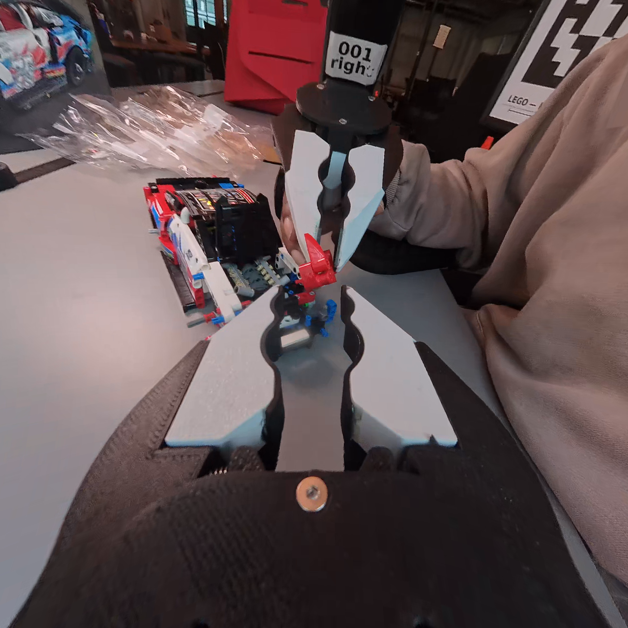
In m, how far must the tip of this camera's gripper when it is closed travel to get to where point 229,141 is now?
0.487

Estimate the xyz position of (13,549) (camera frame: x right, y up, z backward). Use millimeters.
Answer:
(-137, -107, -120)

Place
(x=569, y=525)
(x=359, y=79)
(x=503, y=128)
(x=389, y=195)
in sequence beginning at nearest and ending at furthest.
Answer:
(x=569, y=525), (x=359, y=79), (x=389, y=195), (x=503, y=128)

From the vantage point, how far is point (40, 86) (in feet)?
1.347

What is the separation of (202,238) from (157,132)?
1.298 ft

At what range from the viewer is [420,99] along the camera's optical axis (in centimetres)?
391.4

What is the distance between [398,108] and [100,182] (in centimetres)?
546.6

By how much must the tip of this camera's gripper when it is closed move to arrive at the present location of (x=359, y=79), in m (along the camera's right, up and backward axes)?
(0.035, 0.165, -0.049)

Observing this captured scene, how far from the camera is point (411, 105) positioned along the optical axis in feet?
13.164

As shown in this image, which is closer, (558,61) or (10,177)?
(10,177)

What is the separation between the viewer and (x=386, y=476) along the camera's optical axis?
0.053m

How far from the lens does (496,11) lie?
4396mm

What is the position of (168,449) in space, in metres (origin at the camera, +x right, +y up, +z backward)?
(-0.034, -0.032, -0.062)

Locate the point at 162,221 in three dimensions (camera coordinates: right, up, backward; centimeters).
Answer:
(-15.3, 9.4, -26.6)

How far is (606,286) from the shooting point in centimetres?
17.3

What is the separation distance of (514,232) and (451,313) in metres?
0.115

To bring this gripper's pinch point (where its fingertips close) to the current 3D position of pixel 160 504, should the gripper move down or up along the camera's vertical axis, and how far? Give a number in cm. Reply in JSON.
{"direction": "down", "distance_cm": 5.0}

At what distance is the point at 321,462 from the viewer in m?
0.169

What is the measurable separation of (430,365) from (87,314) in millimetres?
263

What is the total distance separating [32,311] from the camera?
21.2cm

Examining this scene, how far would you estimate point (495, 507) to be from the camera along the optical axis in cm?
5.2

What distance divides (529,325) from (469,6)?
279.26 inches

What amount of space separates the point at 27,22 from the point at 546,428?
780 millimetres

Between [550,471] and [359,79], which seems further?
[359,79]

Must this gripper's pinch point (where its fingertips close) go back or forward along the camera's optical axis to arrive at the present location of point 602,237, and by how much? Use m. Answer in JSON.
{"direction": "forward", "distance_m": 0.034}

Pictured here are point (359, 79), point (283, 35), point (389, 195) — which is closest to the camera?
point (359, 79)

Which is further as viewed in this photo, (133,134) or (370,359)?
(133,134)
